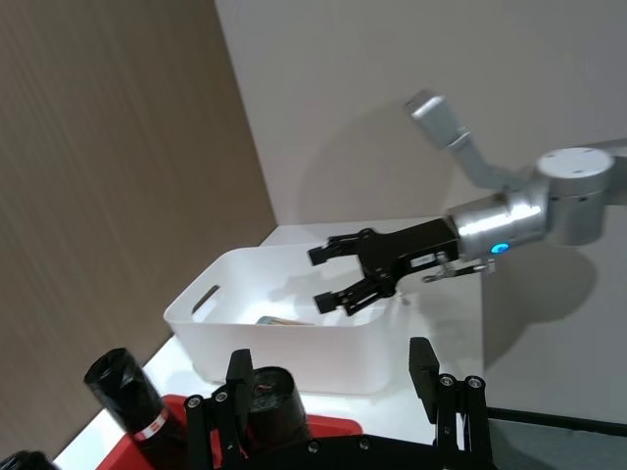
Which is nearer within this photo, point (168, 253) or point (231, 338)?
point (231, 338)

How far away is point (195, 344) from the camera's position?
490 mm

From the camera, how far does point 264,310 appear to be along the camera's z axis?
0.650 meters

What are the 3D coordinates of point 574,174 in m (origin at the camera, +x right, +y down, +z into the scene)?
(0.226, -0.048, 0.333)

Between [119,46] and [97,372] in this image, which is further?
[119,46]

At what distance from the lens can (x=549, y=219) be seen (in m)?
0.360

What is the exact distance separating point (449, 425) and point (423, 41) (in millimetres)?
704

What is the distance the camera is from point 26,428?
17.48 inches

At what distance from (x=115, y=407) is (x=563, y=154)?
0.473 m

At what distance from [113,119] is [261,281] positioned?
335 mm

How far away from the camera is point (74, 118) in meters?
0.512

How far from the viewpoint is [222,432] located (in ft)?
0.470

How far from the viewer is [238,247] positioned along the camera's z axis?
839 mm

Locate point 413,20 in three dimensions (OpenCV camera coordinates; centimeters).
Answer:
(17.6, -37.4, 68.2)

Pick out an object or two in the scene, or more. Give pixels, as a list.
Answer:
- jar there (278,319)

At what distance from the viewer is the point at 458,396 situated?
0.153m

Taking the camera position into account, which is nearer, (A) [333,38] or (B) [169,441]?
(B) [169,441]

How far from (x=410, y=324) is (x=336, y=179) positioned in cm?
41.7
